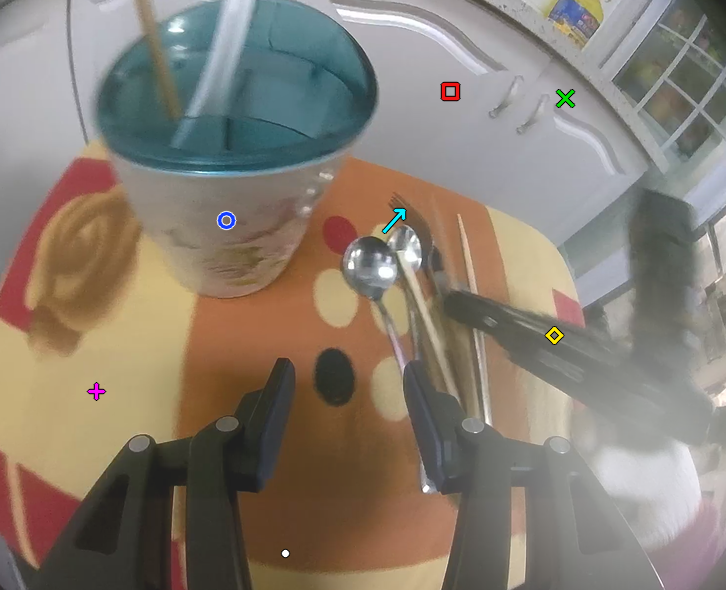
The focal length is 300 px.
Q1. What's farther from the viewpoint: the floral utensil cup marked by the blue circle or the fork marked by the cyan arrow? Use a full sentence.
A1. Checking the floral utensil cup marked by the blue circle against the fork marked by the cyan arrow, the farther from the camera turns out to be the fork.

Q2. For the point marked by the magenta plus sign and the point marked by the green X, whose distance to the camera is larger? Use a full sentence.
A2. Looking at the point marked by the magenta plus sign and the point marked by the green X, the one further back is the point marked by the green X.

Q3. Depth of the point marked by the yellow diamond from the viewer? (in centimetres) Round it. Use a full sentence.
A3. Relative to the camera, the point marked by the yellow diamond sits at a depth of 12 cm.

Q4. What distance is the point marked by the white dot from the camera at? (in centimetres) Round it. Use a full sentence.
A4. The point marked by the white dot lies at roughly 12 cm from the camera.

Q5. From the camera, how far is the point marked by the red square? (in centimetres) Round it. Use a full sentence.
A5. Measured from the camera, the point marked by the red square is 43 cm away.

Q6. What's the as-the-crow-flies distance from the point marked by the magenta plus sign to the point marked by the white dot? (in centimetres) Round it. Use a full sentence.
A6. A string stretched from the point marked by the magenta plus sign to the point marked by the white dot would measure 14 cm.

